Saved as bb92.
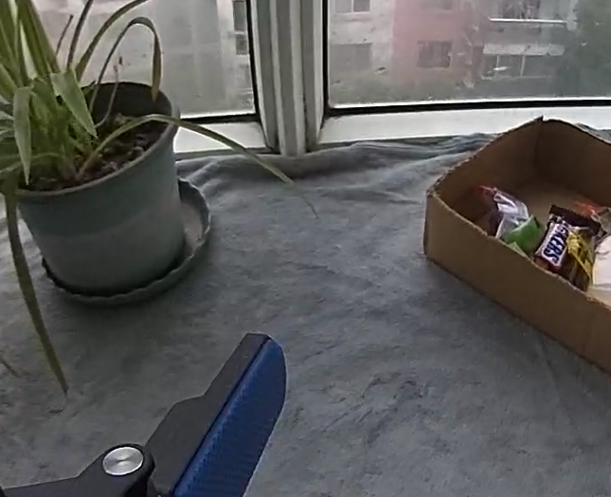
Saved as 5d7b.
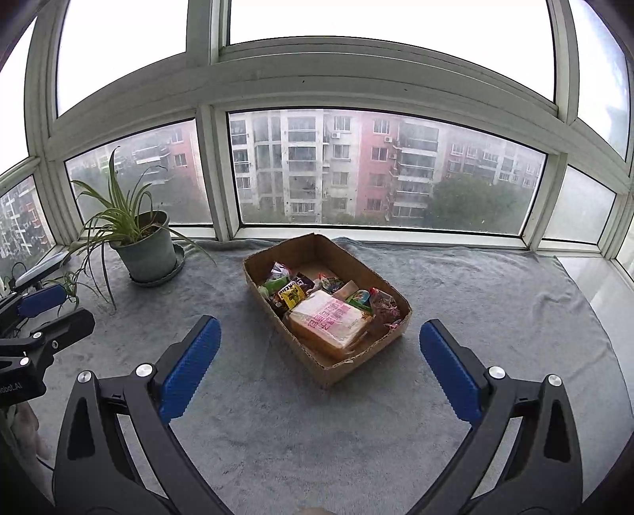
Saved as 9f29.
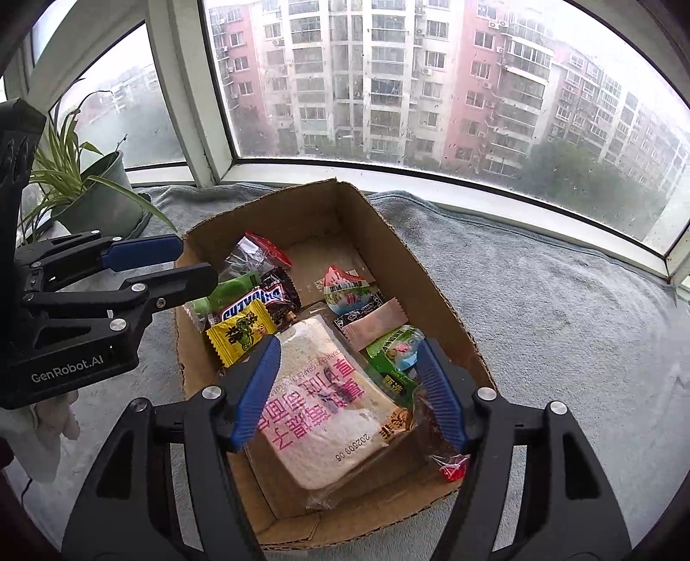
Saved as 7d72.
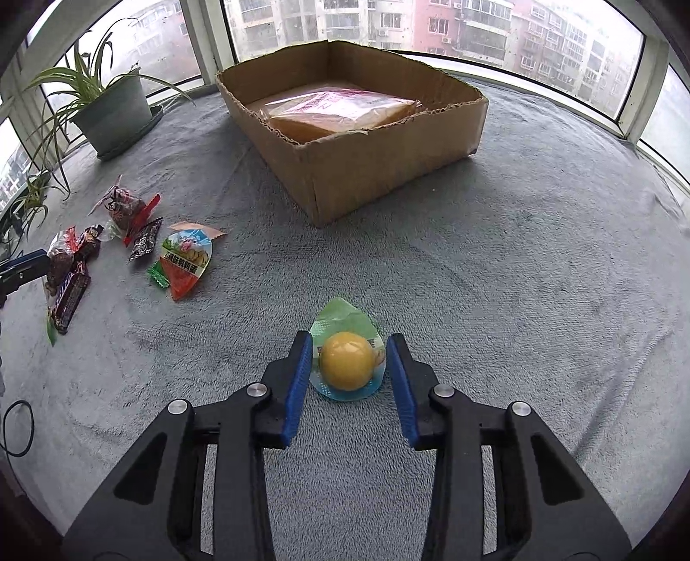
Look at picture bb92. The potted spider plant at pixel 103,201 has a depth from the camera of 37.1 centimetres.
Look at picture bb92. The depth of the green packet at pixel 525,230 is 39.8 centimetres.
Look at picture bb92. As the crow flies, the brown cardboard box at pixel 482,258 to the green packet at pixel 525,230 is 4.1 centimetres.
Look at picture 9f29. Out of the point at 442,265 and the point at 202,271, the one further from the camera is the point at 442,265.
